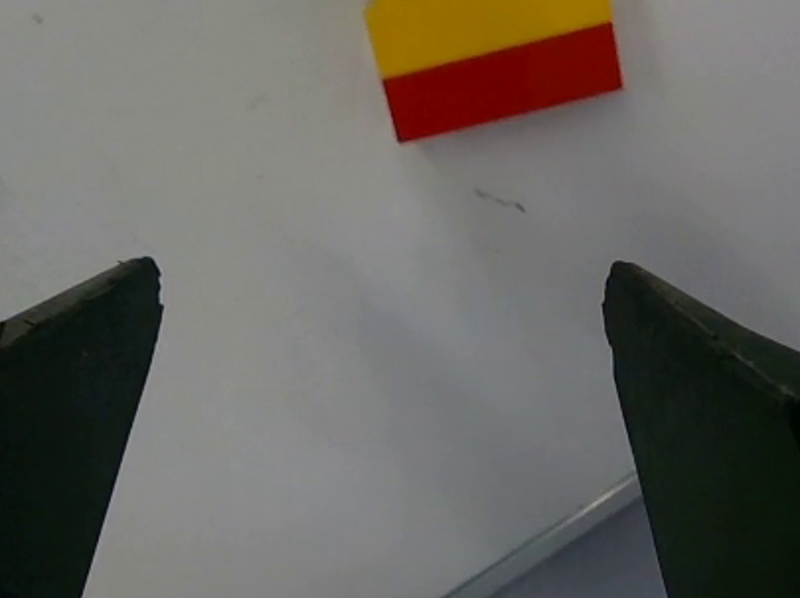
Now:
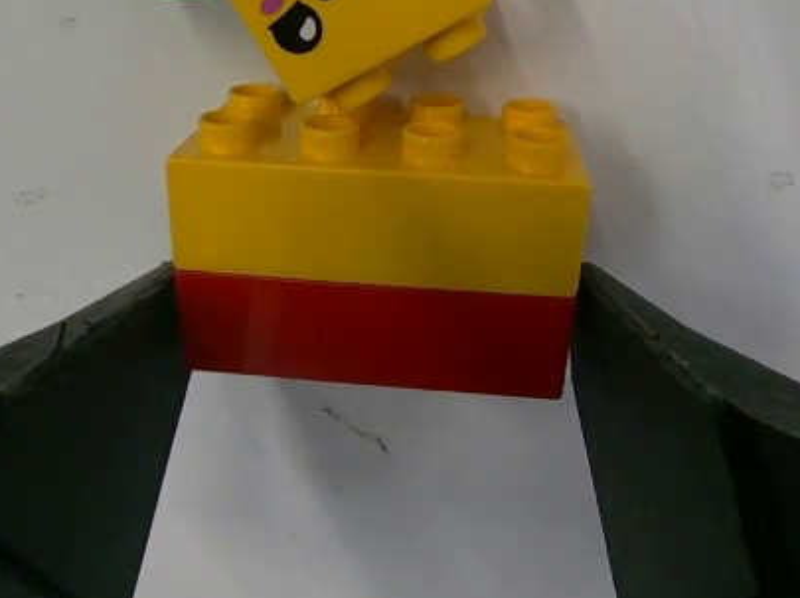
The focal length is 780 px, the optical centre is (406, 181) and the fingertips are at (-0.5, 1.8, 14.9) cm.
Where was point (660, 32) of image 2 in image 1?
out of view
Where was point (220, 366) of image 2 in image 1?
[420, 132]
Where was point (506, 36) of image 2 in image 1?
out of view
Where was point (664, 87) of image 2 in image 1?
out of view
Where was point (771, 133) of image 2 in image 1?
out of view
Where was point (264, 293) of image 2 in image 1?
[435, 76]
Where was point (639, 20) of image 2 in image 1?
out of view
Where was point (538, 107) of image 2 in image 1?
out of view
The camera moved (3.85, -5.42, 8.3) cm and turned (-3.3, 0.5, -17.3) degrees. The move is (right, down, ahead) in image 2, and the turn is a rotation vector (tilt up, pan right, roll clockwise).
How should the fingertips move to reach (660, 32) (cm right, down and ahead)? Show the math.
Match in image 1: out of view, so can't triangulate
Depth by eye ≈ 13.3 cm
Right of the camera = (x - centre x) × depth / focal length = (660 - 406) × 13.3 / 780 = 4.3 cm
Down from the camera = (y - centre y) × depth / focal length = (32 - 181) × 13.3 / 780 = -2.5 cm
From the fingertips = (right, down, depth) - fingertips = (4.3, -2.5, 13.3) - (-0.5, 1.8, 14.9) = (4.8, -4.3, -1.6) cm
Between the fingers? no
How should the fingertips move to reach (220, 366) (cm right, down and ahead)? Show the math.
Match in image 1: (420, 132)
Lens distortion: small
Without the rotation = (420, 132) rotated by (3.3, -0.5, 17.3) degrees = (434, 93)
Disparity in y = 93 - 366 = -273 px
Pixels from centre = 93 - 181 = -88 px
Depth = (focal length × move down - pixels from centre × move ahead) / disparity = (780 × (-5.42) - (-88) × 8.3) / (-273) = (-4227.6 - (-730.4)) / (-273) = -3497.2 / (-273) = 12.8 cm
Right of the camera = (x - centre x) × depth / focal length = (220 - 406) × 12.8 / 780 = -3.1 cm
Down from the camera = (y - centre y) × depth / focal length = (366 - 181) × 12.8 / 780 = 3.0 cm
From the fingertips = (right, down, depth) - fingertips = (-3.1, 3.0, 12.8) - (-0.5, 1.8, 14.9) = (-2.6, 1.2, -2.1) cm
Between the fingers? maybe
